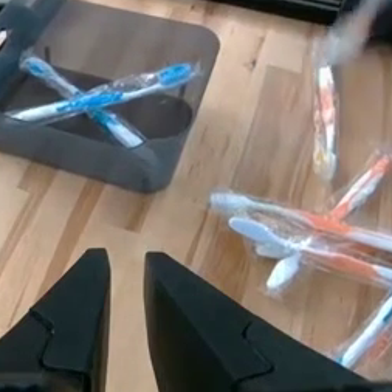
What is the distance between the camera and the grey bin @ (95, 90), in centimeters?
44.3
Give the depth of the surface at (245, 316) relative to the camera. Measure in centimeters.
7.9
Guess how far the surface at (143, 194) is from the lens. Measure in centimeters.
43.1
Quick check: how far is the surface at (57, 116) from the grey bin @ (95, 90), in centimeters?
4.1
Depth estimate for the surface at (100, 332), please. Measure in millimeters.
75
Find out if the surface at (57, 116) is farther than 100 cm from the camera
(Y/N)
N.
